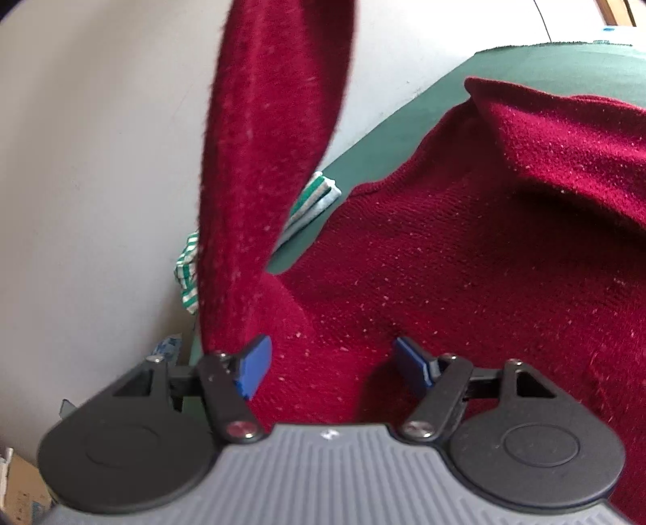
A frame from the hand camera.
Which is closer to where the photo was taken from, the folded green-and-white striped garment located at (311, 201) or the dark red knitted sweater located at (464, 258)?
the dark red knitted sweater
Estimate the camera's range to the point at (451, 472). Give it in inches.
roughly 1.7 in
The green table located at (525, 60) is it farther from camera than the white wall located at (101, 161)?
no
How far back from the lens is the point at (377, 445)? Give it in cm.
roughly 5.3 cm
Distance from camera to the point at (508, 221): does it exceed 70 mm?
yes
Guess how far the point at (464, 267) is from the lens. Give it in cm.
roughly 17.0 cm
